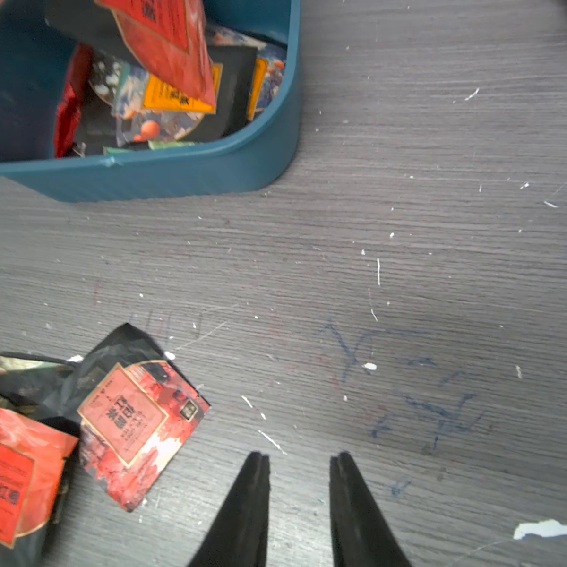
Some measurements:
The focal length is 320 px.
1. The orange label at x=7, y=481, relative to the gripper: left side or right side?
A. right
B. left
B.
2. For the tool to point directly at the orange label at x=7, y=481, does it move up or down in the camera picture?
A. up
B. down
B.
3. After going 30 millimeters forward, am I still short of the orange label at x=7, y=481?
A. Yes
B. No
A.
